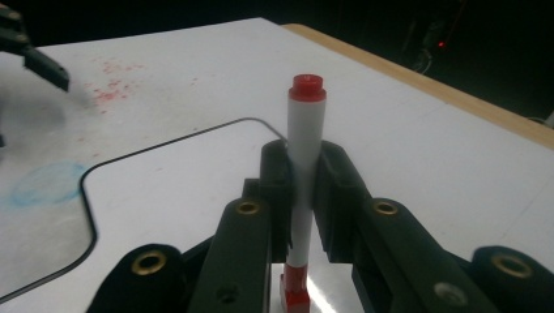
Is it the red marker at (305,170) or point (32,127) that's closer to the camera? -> the red marker at (305,170)
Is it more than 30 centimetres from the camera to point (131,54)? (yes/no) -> yes
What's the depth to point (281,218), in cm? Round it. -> ~8 centimetres
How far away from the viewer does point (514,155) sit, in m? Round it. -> ~0.27 metres
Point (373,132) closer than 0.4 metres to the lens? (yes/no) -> yes
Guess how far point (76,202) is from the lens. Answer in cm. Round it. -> ~19 centimetres
